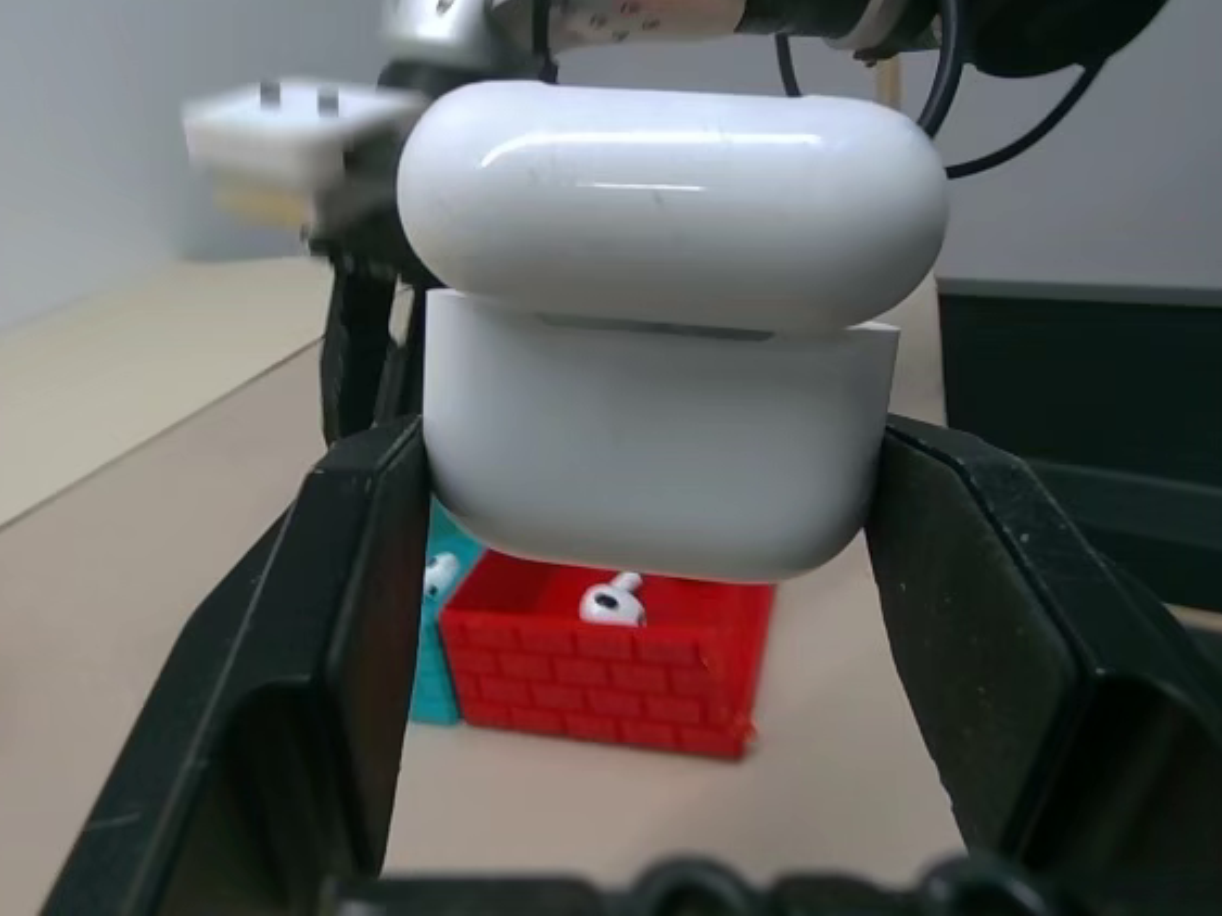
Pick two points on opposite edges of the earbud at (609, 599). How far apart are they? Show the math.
Actual span ≈ 1.5 cm
Endpoints: (582, 599), (637, 599)
Span in the image = 637 − 582 = 55 px
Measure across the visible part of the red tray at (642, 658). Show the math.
Actual span ≈ 7.7 cm
Endpoints: (443, 632), (758, 673)
Span in the image = √((758 − 443)² + (673 − 632)²) = 318 px
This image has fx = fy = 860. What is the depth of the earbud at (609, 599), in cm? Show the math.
Depth = focal length × actual span / span in the image = 860 × 1.5 / 55 = 23.5 cm
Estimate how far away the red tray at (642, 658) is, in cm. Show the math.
Depth = focal length × actual span / span in the image = 860 × 7.7 / 318 = 20.8 cm
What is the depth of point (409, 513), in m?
0.09
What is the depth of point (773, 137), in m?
0.07
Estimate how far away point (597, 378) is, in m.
0.09
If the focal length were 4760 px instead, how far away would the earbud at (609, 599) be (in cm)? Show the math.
Depth = focal length × actual span / span in the image = 4760 × 1.5 / 55 = 129.8 cm
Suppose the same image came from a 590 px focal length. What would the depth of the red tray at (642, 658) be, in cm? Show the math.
Depth = focal length × actual span / span in the image = 590 × 7.7 / 318 = 14.3 cm
